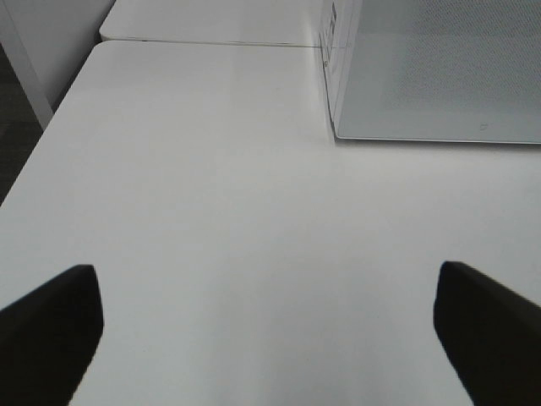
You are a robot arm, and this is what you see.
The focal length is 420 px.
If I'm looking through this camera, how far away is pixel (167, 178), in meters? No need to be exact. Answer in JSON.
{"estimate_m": 0.46}
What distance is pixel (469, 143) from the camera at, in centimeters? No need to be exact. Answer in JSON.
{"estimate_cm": 49}
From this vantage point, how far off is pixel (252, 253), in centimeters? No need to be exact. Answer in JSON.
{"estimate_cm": 39}
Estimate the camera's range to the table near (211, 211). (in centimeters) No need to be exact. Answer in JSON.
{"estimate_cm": 42}
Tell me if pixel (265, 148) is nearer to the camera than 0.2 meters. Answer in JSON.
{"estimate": false}
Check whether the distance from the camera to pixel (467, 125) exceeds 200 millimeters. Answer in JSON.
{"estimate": true}
